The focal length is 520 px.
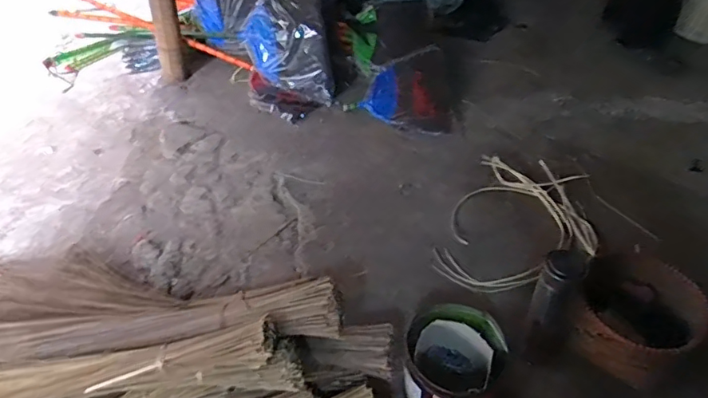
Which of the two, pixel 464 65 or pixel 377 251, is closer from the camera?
pixel 377 251

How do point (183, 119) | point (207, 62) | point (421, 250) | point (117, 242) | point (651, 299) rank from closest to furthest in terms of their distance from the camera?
point (651, 299), point (421, 250), point (117, 242), point (183, 119), point (207, 62)

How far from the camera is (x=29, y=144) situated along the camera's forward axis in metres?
2.092

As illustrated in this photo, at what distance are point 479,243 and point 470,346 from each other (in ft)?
1.033

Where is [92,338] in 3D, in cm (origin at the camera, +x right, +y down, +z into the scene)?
(-39.6, 21.1, 81.0)

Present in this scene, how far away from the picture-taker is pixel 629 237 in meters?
1.130

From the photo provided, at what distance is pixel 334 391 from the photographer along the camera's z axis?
80.4 centimetres

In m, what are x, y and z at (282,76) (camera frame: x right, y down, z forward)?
(-0.222, -0.383, 1.620)

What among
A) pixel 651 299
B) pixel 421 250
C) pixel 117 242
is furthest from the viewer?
pixel 117 242

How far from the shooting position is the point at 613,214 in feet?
3.854

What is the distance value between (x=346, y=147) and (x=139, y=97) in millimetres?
1417

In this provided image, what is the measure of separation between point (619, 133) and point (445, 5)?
952mm

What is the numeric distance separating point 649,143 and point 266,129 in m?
1.065

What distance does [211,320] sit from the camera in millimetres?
778

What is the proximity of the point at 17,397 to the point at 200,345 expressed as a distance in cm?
33.3

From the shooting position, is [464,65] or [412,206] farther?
[464,65]

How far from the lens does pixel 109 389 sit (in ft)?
2.569

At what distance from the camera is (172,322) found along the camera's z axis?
79.5 centimetres

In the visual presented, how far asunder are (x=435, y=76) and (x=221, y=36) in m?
0.730

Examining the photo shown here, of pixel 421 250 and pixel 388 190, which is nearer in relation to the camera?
pixel 421 250

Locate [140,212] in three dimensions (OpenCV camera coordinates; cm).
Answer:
(-51.9, 3.2, 128.8)

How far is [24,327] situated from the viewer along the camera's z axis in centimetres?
88.8

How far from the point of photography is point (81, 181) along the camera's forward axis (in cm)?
187.0
